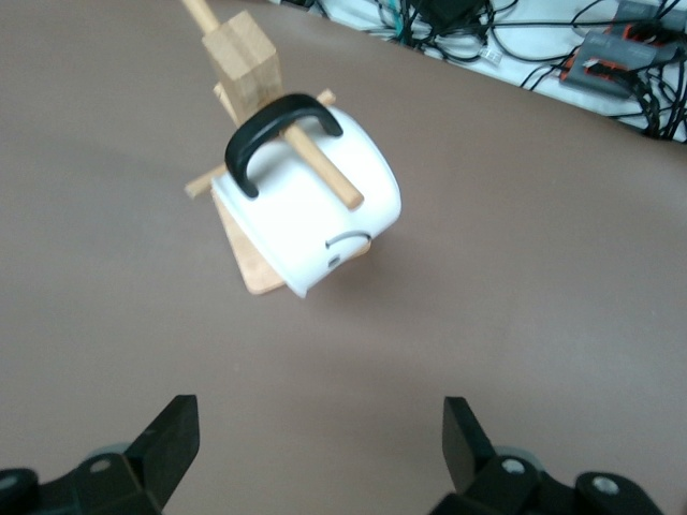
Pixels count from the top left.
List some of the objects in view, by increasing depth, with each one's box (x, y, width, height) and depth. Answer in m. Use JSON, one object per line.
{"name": "wooden mug rack", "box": [181, 0, 183, 295], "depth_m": 0.187}
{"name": "white mug", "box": [213, 105, 188, 192], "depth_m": 0.232}
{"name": "gray electronic box", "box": [561, 32, 96, 67], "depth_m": 0.539}

